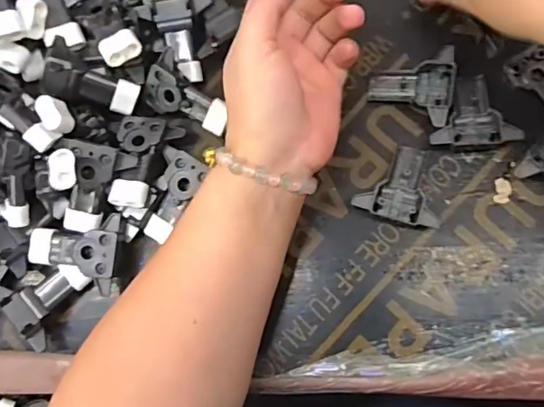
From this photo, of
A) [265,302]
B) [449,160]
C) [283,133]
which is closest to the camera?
[283,133]

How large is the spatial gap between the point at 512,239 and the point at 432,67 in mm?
132

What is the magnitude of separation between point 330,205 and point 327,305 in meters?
0.07

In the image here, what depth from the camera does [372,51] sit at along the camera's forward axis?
15.70 inches

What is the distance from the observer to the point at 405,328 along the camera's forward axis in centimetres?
36.4

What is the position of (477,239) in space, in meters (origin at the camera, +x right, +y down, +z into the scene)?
(0.142, 0.025, 0.365)

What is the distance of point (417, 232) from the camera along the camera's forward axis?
37.2cm

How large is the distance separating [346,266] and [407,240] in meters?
0.05

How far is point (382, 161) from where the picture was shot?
38.3 cm

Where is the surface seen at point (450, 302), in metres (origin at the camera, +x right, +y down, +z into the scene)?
(0.122, 0.068, 0.361)

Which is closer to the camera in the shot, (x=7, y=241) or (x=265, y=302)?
(x=265, y=302)

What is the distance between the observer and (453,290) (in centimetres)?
36.2

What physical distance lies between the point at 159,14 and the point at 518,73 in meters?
0.27

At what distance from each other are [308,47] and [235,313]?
18.5 centimetres

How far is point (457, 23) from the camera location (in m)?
0.39

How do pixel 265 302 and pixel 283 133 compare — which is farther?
pixel 265 302

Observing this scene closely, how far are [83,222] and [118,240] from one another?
2.8 centimetres

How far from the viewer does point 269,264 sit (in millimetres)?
333

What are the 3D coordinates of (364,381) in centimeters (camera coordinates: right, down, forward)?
(6.3, 12.1, 36.0)

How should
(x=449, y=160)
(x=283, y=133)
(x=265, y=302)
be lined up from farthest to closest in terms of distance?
(x=449, y=160) → (x=265, y=302) → (x=283, y=133)

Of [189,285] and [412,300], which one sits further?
[412,300]

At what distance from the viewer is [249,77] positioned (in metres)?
0.30

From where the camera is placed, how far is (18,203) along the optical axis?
0.38 m
